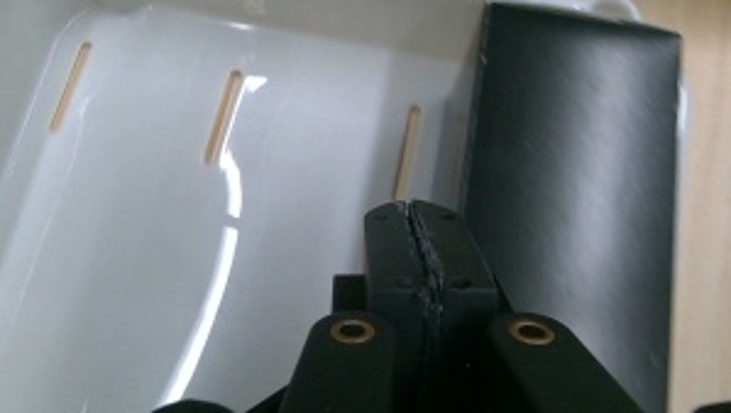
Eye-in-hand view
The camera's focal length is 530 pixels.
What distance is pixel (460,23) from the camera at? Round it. 17 cm
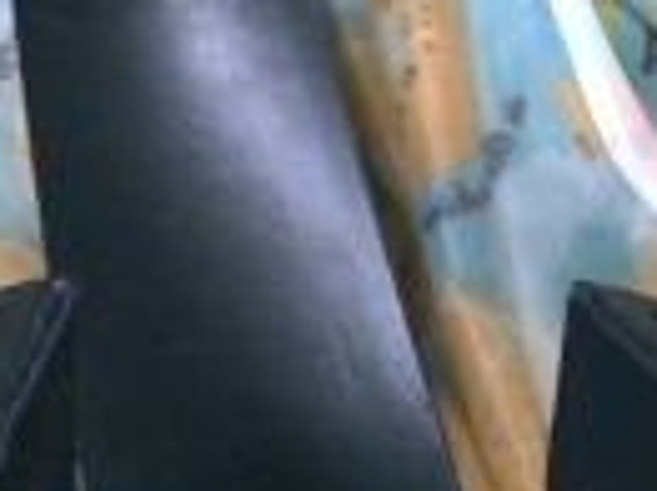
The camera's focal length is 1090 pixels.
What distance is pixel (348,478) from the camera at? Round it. 14 cm
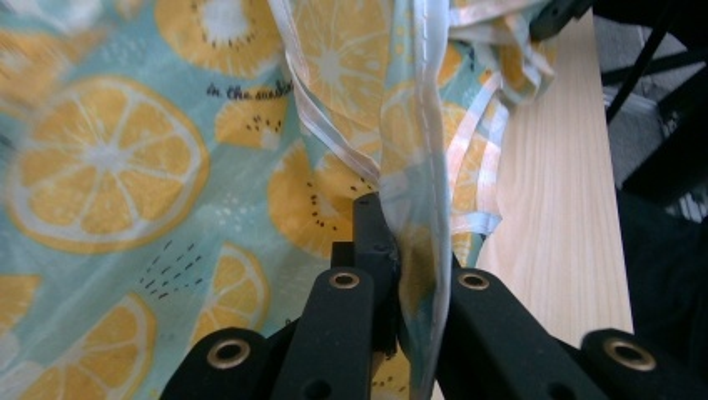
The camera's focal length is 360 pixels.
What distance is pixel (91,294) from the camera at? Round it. 13 cm
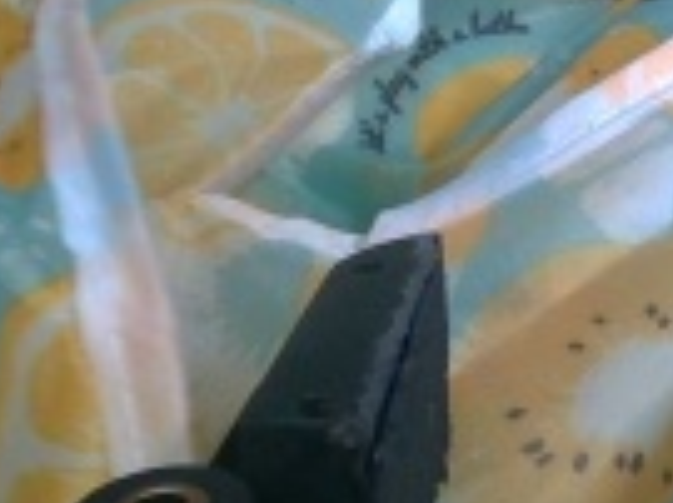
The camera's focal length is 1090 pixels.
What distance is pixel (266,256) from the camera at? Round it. 16 cm
